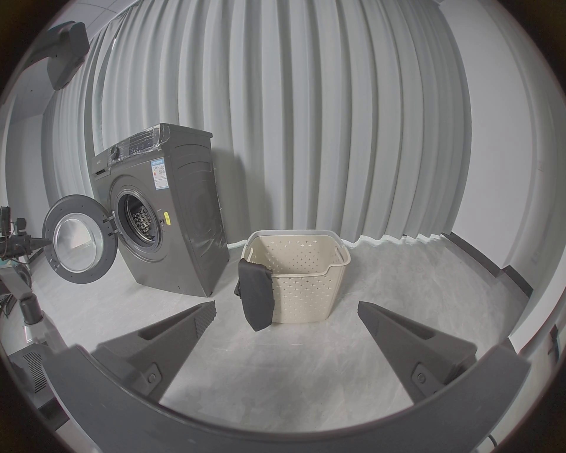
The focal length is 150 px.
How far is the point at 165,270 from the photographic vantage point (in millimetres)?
658

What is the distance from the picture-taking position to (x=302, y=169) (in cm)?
98.5

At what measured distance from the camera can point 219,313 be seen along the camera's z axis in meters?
0.666

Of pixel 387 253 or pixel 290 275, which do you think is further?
pixel 387 253

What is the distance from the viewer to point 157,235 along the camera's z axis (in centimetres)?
57.2

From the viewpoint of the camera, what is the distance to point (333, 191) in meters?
1.039

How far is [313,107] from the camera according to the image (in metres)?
0.794

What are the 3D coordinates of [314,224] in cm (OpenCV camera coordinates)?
(24.0, -0.9, 117.8)

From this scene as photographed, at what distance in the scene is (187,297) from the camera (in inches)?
28.84

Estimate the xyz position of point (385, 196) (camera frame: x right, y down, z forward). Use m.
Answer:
(0.789, -0.227, 1.048)

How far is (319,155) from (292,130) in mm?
247

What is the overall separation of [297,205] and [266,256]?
20.10 inches

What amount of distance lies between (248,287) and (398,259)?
1.121 metres

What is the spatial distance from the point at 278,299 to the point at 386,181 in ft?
3.617

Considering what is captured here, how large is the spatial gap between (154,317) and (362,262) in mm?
1340

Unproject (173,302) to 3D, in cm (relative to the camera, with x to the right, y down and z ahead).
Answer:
(-62.0, 43.4, 69.0)

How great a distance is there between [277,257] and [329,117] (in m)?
0.927

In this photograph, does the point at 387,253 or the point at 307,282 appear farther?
the point at 387,253

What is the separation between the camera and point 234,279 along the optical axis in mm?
891

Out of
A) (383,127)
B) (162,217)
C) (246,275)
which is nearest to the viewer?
(246,275)

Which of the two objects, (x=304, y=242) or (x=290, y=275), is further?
(x=304, y=242)

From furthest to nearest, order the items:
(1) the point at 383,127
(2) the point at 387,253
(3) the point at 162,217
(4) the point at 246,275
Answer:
(2) the point at 387,253 → (1) the point at 383,127 → (3) the point at 162,217 → (4) the point at 246,275

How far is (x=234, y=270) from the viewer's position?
965 mm
